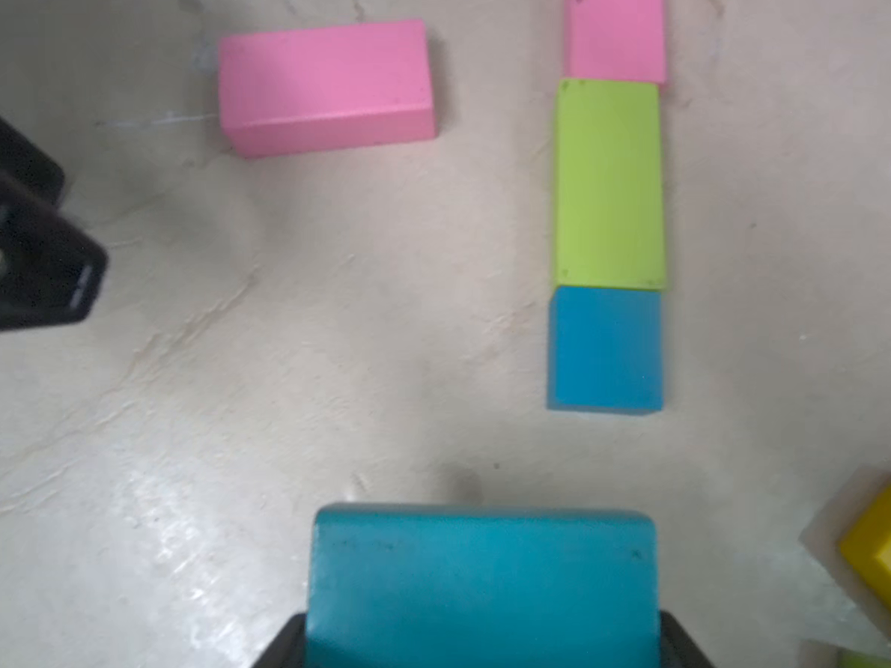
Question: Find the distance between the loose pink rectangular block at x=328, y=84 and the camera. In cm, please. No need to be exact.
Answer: I'd estimate 15 centimeters.

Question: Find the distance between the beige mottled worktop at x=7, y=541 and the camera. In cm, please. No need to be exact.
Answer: I'd estimate 13 centimeters.

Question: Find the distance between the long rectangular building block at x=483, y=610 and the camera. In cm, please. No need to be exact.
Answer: I'd estimate 9 centimeters.

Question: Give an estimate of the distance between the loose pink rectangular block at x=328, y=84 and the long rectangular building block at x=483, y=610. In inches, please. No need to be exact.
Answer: About 5 inches apart.

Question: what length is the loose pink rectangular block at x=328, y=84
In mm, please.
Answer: About 61 millimeters, I think.

